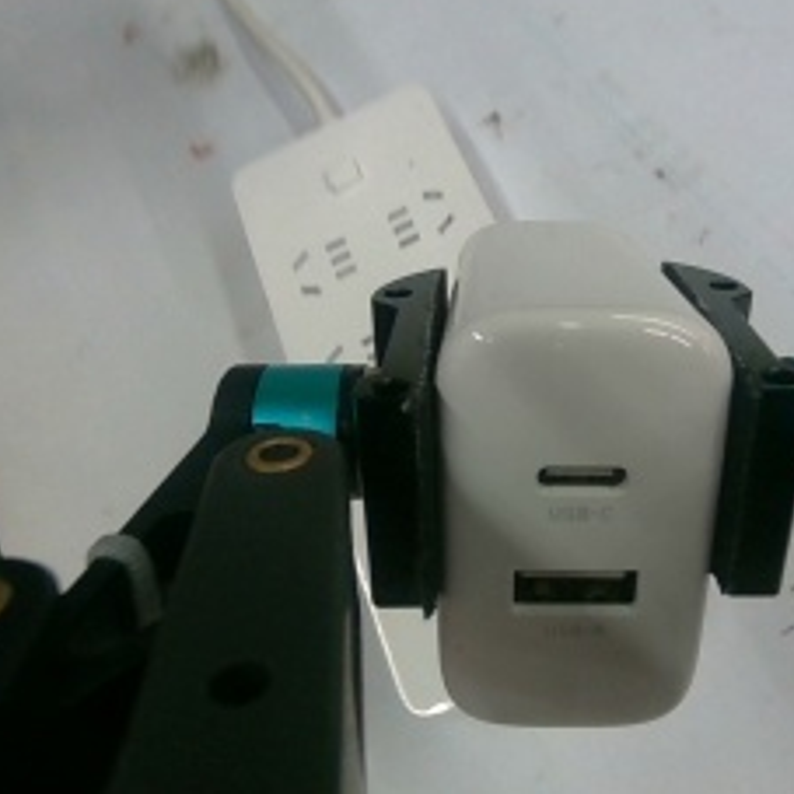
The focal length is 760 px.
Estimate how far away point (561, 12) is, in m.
0.33
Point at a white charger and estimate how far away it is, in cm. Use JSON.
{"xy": [582, 369], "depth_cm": 7.8}
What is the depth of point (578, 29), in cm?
32.8
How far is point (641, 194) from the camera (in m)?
0.29
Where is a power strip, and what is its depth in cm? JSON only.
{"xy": [362, 204], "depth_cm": 28.1}
